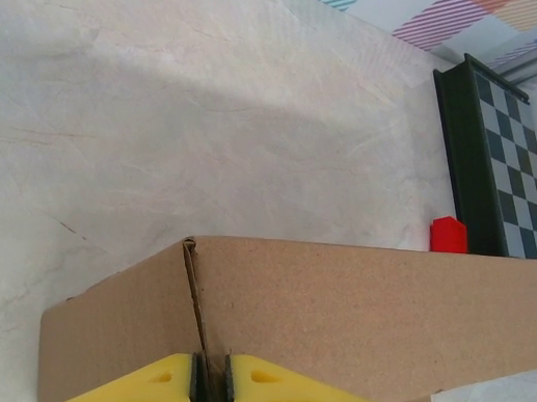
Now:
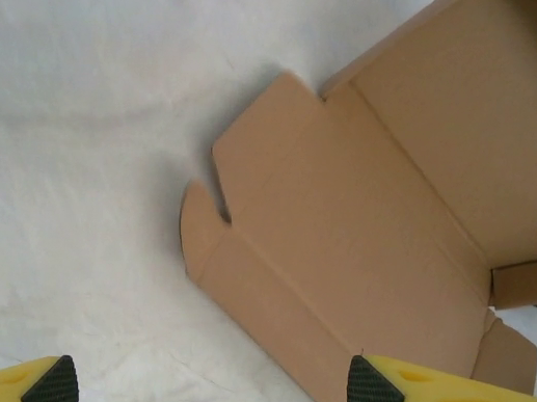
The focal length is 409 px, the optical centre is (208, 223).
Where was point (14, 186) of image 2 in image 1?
out of view
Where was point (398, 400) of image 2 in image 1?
on the gripper
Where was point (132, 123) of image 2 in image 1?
out of view
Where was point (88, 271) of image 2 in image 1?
out of view
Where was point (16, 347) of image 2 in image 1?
out of view
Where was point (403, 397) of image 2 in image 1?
on the gripper
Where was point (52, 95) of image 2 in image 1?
out of view
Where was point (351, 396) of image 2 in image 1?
on the gripper
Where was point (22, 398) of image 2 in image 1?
on the gripper
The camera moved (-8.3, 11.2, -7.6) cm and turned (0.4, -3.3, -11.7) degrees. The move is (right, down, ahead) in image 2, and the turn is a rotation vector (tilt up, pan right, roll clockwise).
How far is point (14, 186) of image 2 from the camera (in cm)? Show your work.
Same point in image 1: out of view, so can't triangulate
Estimated depth ≈ 22.4 cm
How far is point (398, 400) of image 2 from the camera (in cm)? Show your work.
Same point in image 1: it moves with the camera, so can't triangulate
Estimated depth ≈ 7.0 cm
